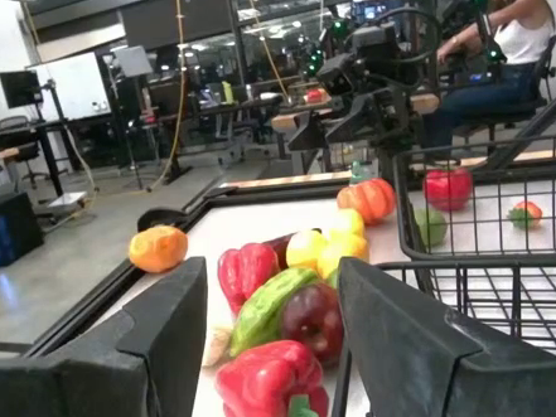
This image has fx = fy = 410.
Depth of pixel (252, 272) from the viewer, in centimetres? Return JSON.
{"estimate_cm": 44.0}
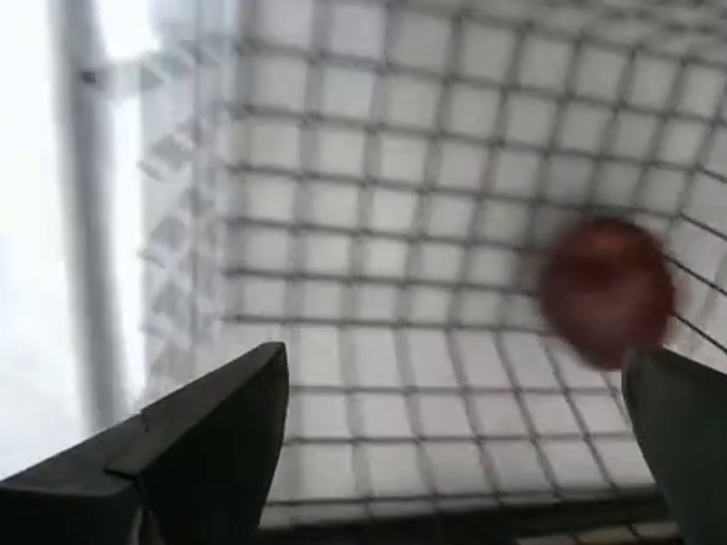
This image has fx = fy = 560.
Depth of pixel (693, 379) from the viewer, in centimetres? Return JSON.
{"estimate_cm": 8.3}
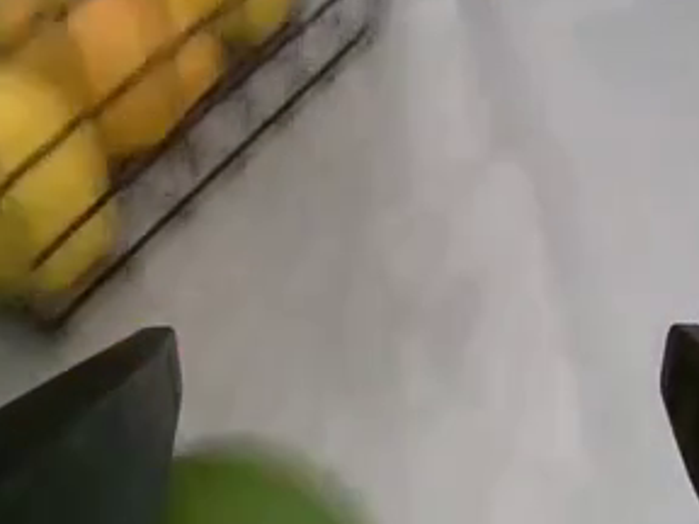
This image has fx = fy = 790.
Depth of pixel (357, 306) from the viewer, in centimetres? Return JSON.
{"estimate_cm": 21.7}
